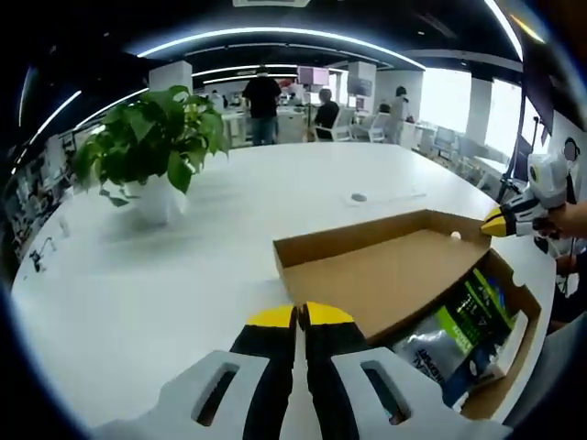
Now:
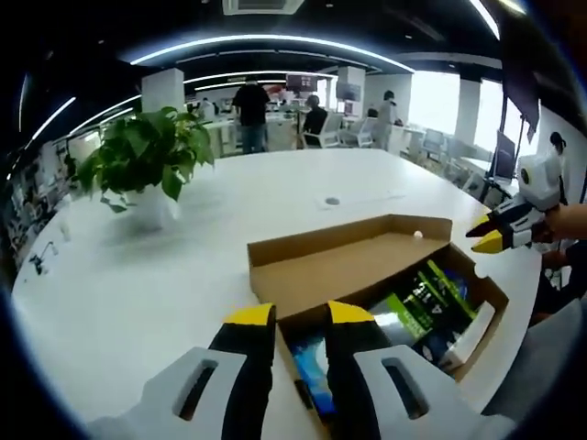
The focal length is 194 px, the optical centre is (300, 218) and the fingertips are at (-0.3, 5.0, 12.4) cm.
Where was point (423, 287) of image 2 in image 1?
[469, 298]
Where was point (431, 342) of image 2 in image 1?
[477, 356]
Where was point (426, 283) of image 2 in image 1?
[472, 294]
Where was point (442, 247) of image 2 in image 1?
[484, 253]
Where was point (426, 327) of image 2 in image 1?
[473, 341]
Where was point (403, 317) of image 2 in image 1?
[452, 332]
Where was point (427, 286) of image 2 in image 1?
[473, 296]
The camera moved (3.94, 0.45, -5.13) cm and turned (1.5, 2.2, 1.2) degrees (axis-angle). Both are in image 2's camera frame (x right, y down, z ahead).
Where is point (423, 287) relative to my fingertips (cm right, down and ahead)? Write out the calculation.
Match in image 1: (469, 298)
Lens distortion: too large to triangulate
Depth ~ 21.1 cm
Right of the camera ~ 16.4 cm
Down from the camera ~ 9.3 cm
From the fingertips = (right, down, depth) - fingertips = (16.4, 9.3, 21.1) - (-0.3, 5.0, 12.4) = (16.7, 4.3, 8.7) cm
Between the fingers? no
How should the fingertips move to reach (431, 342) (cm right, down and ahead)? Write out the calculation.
Match in image 1: (477, 356)
Lens distortion: too large to triangulate
Depth ~ 15.3 cm
Right of the camera ~ 15.3 cm
Down from the camera ~ 14.5 cm
From the fingertips = (right, down, depth) - fingertips = (15.3, 14.5, 15.3) - (-0.3, 5.0, 12.4) = (15.6, 9.5, 2.9) cm
Between the fingers? no
